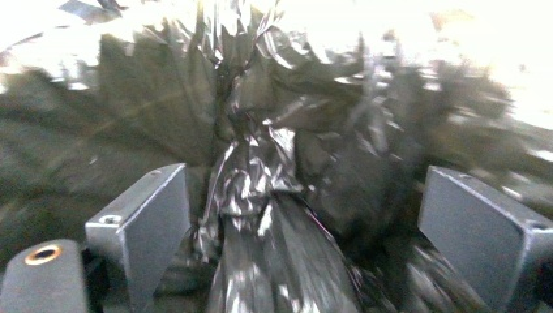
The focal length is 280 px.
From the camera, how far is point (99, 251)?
About 6.2 centimetres.

